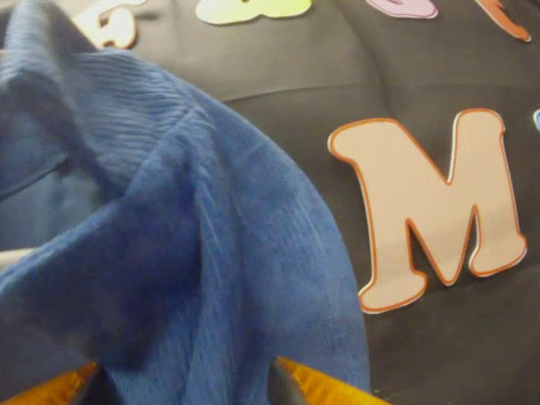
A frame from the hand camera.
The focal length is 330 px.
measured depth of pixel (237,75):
0.49m
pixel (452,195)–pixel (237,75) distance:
0.39m
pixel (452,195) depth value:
0.42m
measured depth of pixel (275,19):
0.52m
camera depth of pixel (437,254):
0.41m
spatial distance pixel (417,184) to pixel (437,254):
0.11m
